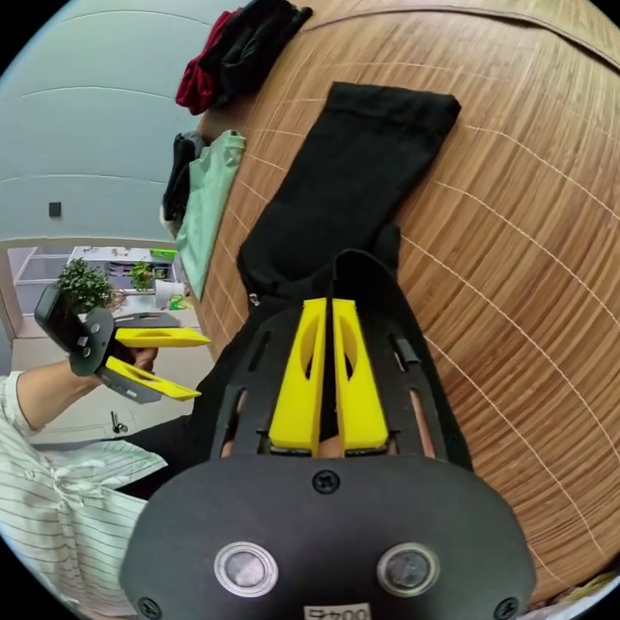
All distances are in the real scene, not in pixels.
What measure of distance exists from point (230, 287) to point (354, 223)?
32.1 cm

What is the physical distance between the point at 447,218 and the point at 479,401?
0.162 meters

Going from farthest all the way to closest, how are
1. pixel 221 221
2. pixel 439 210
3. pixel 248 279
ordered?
pixel 221 221, pixel 248 279, pixel 439 210

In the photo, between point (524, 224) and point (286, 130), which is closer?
point (524, 224)

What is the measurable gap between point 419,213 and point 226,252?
1.398 ft

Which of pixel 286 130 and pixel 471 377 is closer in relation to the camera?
pixel 471 377

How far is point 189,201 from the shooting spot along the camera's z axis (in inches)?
26.22

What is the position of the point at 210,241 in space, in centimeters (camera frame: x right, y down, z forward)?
(-26.2, -17.7, 54.3)

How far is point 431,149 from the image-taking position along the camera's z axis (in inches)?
6.48

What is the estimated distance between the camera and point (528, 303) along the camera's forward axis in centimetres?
11.9

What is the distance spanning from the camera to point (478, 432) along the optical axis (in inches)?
5.66

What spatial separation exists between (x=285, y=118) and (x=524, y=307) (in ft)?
1.576

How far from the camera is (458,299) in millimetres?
163

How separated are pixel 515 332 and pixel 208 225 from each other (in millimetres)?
653

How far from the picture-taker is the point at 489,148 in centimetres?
12.5

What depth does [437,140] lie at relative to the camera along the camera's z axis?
0.521 feet

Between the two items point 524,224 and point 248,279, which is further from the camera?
point 248,279

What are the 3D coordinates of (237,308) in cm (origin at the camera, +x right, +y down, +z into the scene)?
(-14.7, -0.3, 44.2)

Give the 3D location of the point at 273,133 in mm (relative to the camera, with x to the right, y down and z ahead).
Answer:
(-81, -352, 372)

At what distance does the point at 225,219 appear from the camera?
1.654 feet

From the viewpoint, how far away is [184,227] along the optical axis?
0.683 m

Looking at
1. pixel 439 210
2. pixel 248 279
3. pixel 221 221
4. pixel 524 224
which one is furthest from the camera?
pixel 221 221

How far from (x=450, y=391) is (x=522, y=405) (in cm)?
6.6
